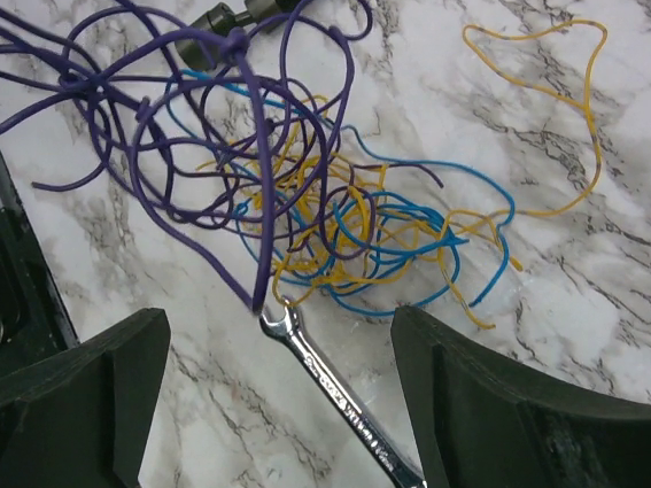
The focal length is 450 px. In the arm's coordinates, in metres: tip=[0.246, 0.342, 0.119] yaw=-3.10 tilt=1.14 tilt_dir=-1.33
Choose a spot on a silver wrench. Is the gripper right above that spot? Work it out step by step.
Silver wrench: at (346, 411)
Spot straight below the gripper: (362, 334)
Gap right in the image ≈ -0.011 m
Gap up in the image ≈ -0.040 m
Image right, in the arm's axes = (cos(yaw), sin(yaw)) = (cos(-3.10), sin(-3.10)) = (-0.999, -0.042)
Image up, in the arm's axes = (-sin(yaw), cos(yaw)) = (0.042, -0.999)
Move = gap right × image right + gap up × image up = -0.011 × (-0.999, -0.042) + (-0.040) × (0.042, -0.999) = (0.009, 0.040) m
Target = tip + move = (0.246, 0.342) + (0.009, 0.040) = (0.255, 0.382) m
Distance to move = √(0.009² + 0.040²) = 0.041 m
Lined up (within 0.02 m)? 0.041 ≥ 0.02, so no
